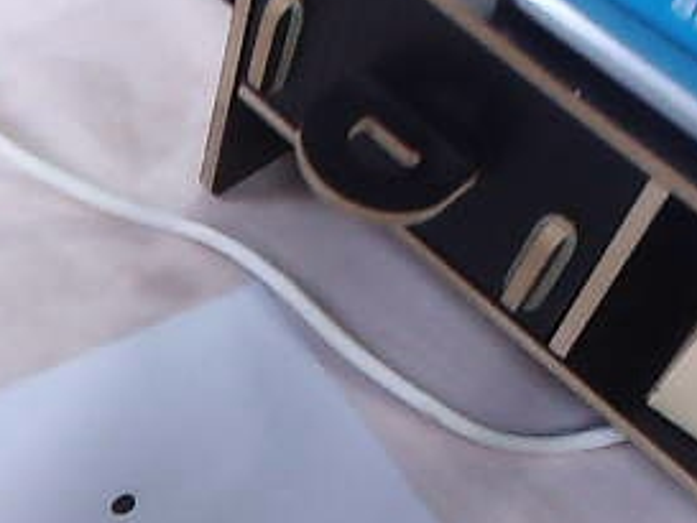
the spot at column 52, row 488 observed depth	0.265 m.
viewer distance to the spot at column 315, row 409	0.292 m.
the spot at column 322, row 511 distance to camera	0.276 m.
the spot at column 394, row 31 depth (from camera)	0.245 m.
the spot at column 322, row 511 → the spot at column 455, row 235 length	0.072 m.
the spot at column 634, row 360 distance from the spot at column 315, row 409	0.080 m.
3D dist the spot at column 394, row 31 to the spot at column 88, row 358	0.111 m.
